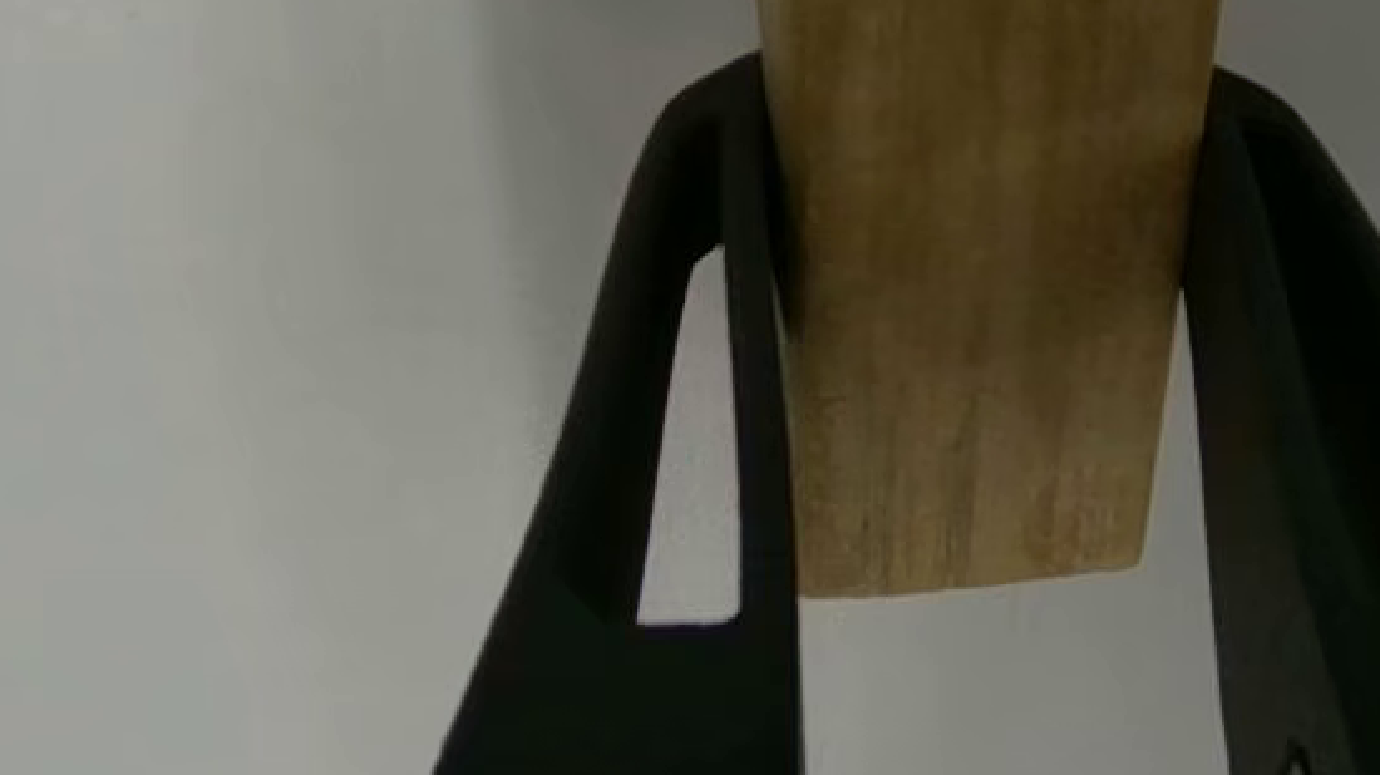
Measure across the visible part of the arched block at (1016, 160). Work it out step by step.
Real size ≈ 2.7 cm
Edges: (782, 171), (1198, 152)
Size in the image = √((1198 − 782)² + (171 − 152)²) = 416 px
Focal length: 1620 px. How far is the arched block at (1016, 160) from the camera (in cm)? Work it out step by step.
Distance from the camera = focal length × real size / size in the image = 1620 × 2.7 / 416 = 10.5 cm
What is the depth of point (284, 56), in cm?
13.8
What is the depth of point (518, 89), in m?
0.140
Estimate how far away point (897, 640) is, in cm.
17.0
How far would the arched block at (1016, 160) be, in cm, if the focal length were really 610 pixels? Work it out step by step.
Distance from the camera = focal length × real size / size in the image = 610 × 2.7 / 416 = 4.0 cm
